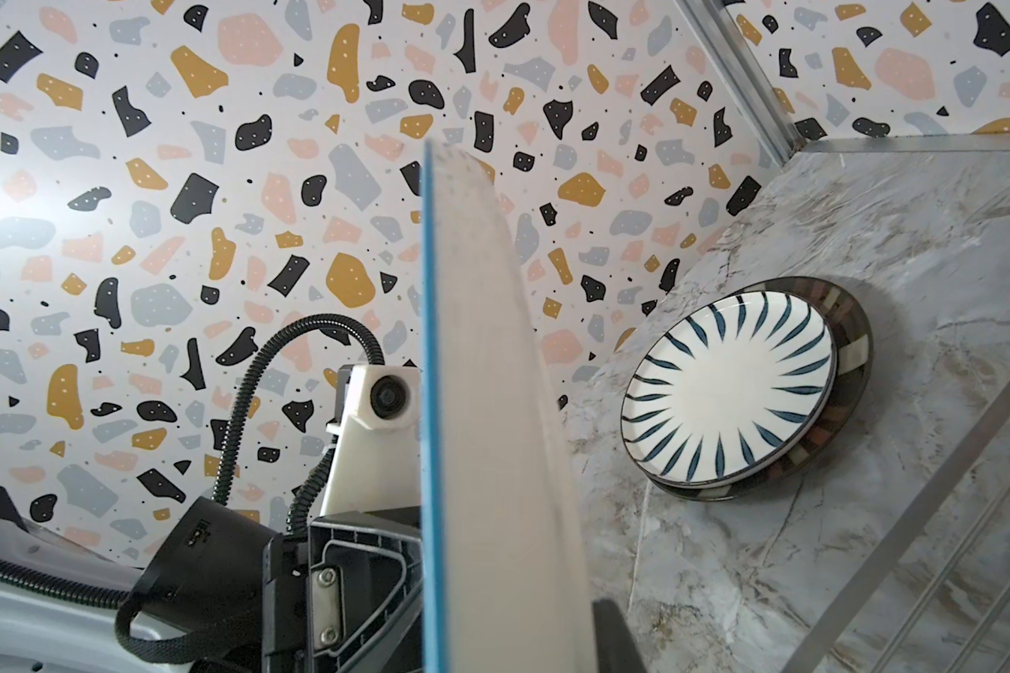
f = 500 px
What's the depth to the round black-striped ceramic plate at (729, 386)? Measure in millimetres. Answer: 442
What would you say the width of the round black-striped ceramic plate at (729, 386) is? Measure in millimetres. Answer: 194
